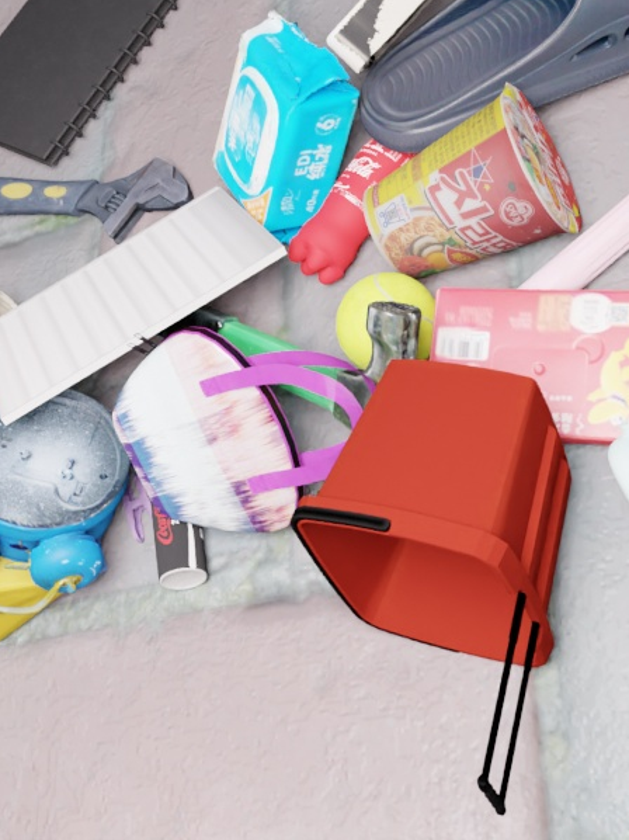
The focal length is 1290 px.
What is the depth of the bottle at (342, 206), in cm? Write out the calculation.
Edge pixels: (392, 149), (305, 275)
Real size ≈ 10.5 cm
Apparent size = √((392 − 305)² + (275 − 149)²) = 153 px
Depth = focal length × real size / apparent size = 1290 × 10.5 / 153 = 88.5 cm
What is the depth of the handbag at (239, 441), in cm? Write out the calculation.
Edge pixels: (112, 416), (359, 416)
Real size ≈ 14.8 cm
Apparent size = 359 − 112 = 247 px
Depth = focal length × real size / apparent size = 1290 × 14.8 / 247 = 77.3 cm
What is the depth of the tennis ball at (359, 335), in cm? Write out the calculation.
Edge pixels: (335, 319), (434, 319)
Real size ≈ 6.2 cm
Apparent size = 434 − 335 = 99 px
Depth = focal length × real size / apparent size = 1290 × 6.2 / 99 = 80.8 cm
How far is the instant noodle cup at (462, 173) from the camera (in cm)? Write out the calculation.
Edge pixels: (386, 260), (554, 144)
Real size ≈ 12.9 cm
Apparent size = √((554 − 386)² + (260 − 144)²) = 204 px
Depth = focal length × real size / apparent size = 1290 × 12.9 / 204 = 81.6 cm
